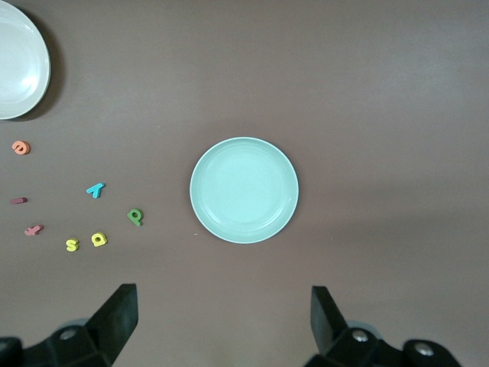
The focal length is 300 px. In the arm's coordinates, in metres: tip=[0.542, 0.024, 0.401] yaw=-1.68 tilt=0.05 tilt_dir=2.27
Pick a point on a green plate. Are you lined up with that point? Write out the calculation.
Green plate: pixel (244, 189)
Going straight down, the gripper lands at: (245, 184)
Error right in the image ≈ -0.002 m
Error up in the image ≈ -0.011 m
Image right, in the arm's axes = (cos(yaw), sin(yaw)) = (cos(-1.68), sin(-1.68)) = (-0.109, -0.994)
Image up, in the arm's axes = (-sin(yaw), cos(yaw)) = (0.994, -0.109)
Move = error right × image right + error up × image up = -0.002 × (-0.109, -0.994) + (-0.011) × (0.994, -0.109) = (-0.011, 0.003) m
Goal = tip + move = (0.542, 0.024) + (-0.011, 0.003) = (0.531, 0.027) m
Distance to move = √((-0.011)² + 0.003²) = 0.011 m
Lined up (within 0.02 m)? 0.011 < 0.02, so yes
